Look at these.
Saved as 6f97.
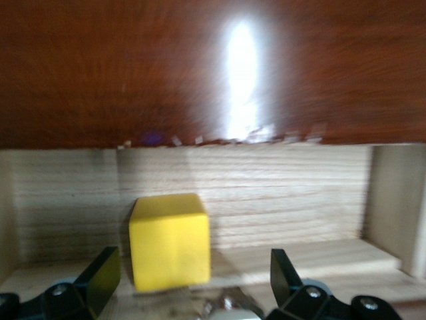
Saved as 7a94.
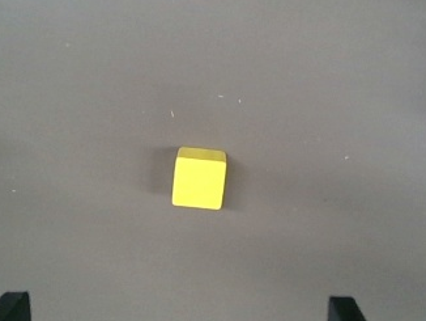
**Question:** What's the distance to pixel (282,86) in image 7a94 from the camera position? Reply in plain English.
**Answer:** It's roughly 52.9 cm from the lens.

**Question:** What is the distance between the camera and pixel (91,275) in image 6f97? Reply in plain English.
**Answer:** Estimated at 11.8 cm.

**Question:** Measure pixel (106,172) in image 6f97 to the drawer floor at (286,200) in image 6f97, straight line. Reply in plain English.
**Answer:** They're about 15.2 cm apart.

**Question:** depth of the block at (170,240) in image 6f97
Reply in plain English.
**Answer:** I'd estimate 16.5 cm.

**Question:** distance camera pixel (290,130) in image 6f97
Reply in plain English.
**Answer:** Approximately 12.4 cm.

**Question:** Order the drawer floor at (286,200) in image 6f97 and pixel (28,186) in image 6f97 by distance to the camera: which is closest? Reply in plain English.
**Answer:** Pixel (28,186) in image 6f97 is nearer the lens.

